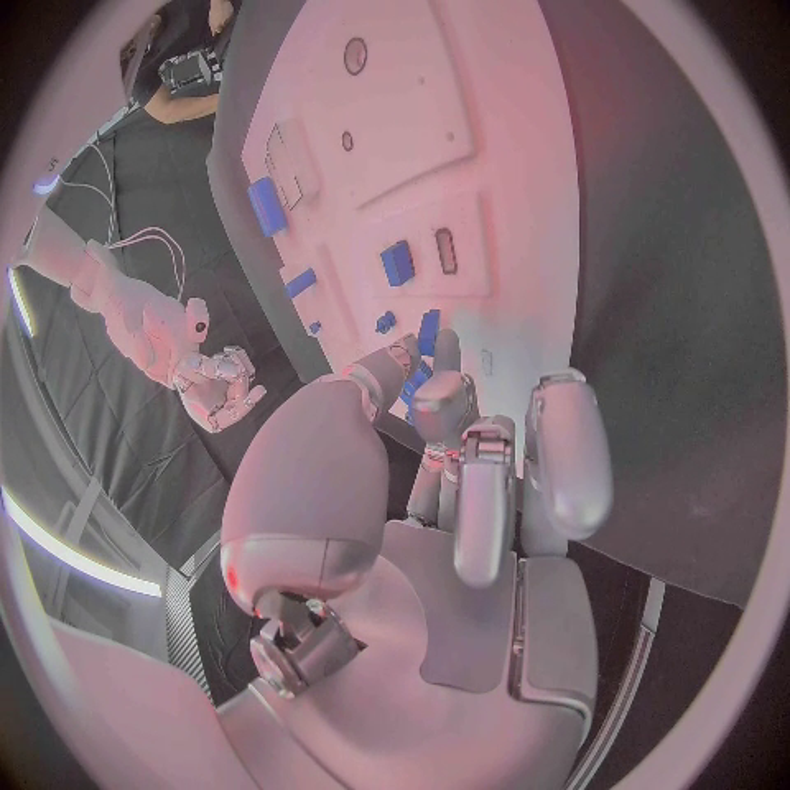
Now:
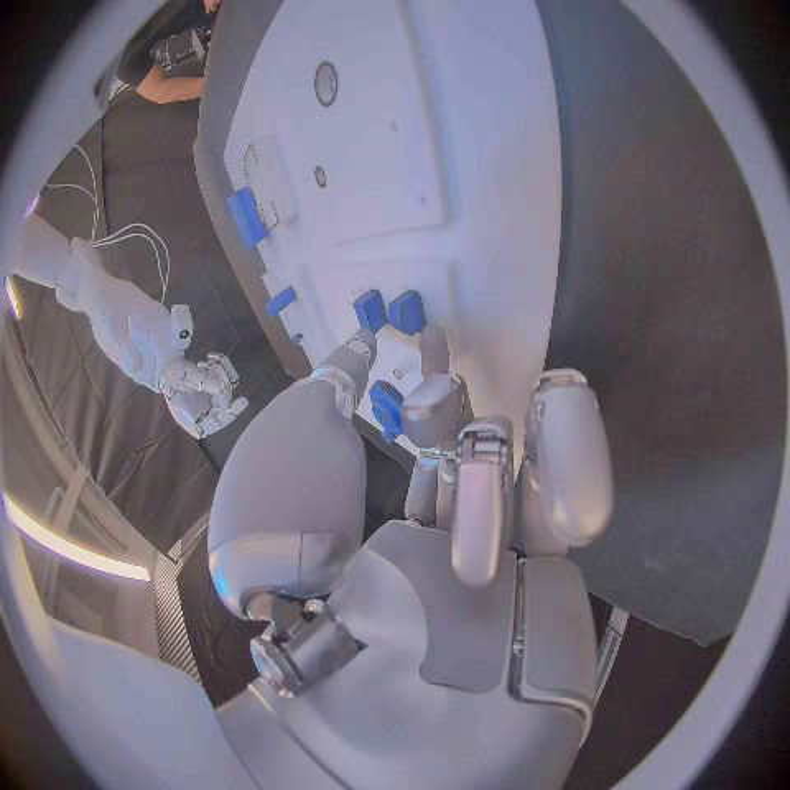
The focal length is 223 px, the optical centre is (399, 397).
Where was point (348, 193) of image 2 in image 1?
[375, 148]
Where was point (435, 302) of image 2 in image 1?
[466, 235]
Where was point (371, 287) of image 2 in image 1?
[397, 239]
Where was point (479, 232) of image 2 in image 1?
[505, 159]
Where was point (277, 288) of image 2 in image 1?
[295, 274]
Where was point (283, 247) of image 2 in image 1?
[303, 230]
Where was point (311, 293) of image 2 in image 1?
[332, 274]
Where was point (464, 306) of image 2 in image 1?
[496, 237]
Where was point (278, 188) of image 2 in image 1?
[302, 164]
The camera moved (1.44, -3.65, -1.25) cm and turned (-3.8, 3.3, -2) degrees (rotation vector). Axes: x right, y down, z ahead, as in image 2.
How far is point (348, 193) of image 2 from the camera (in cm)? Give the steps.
In image 1: (375, 148)
Lens distortion: too large to triangulate
Depth ~ 11.4 cm
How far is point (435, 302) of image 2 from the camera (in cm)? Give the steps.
In image 1: (466, 235)
Lens distortion: too large to triangulate
Depth ~ 12.2 cm
